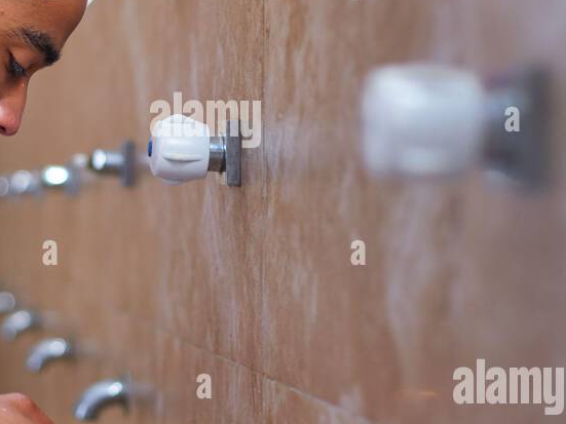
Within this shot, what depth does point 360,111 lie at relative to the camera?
2.12 ft

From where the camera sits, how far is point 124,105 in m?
1.42

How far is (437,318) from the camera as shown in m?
0.55

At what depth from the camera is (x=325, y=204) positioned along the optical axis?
706mm

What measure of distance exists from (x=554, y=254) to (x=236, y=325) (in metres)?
0.49

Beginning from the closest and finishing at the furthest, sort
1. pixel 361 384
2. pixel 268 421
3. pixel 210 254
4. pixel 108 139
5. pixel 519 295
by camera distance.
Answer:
pixel 519 295
pixel 361 384
pixel 268 421
pixel 210 254
pixel 108 139

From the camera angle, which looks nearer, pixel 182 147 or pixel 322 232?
pixel 322 232

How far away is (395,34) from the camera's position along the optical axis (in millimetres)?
597

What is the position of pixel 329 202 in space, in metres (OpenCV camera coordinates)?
(0.03, -0.01, 0.70)

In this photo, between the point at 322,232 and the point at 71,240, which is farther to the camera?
the point at 71,240

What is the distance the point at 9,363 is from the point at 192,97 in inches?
64.2

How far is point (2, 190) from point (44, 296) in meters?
0.60

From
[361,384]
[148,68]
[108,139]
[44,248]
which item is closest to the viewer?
[361,384]

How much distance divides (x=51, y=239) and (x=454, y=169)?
60.0 inches

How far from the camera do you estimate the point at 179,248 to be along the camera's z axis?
1.12 metres

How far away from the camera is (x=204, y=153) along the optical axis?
88 centimetres

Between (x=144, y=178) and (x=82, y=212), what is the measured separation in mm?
424

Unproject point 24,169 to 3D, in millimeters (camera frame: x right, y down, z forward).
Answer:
(-566, -92, 2479)

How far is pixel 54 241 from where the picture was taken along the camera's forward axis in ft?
6.35

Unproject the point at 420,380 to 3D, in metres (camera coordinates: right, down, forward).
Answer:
(0.07, 0.08, 0.56)

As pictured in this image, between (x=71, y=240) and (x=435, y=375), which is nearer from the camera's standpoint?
(x=435, y=375)

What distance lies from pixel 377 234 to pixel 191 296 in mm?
473

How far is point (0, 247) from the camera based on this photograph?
277cm
